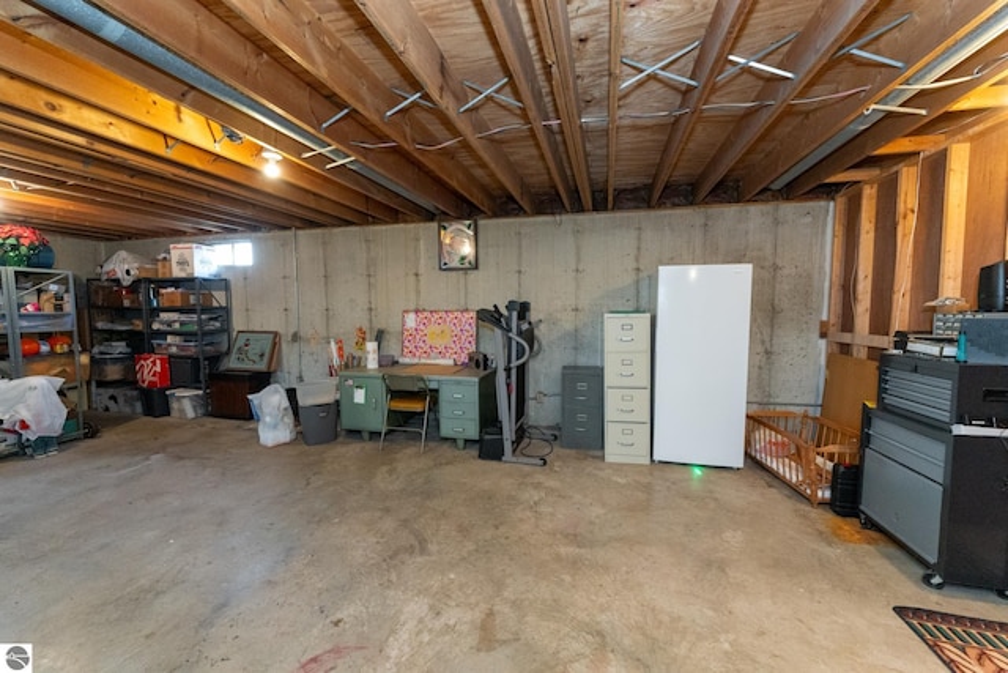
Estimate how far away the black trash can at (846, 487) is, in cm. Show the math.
Opposite edges: (847, 464), (844, 517)
True size ~ 35.4 cm
Apparent size = sqrt((847 - 844)**2 + (517 - 464)**2) = 53 px
Focal length ~ 400 px
Depth = focal length * true size / apparent size = 400 * 35.4 / 53 = 267.2 cm
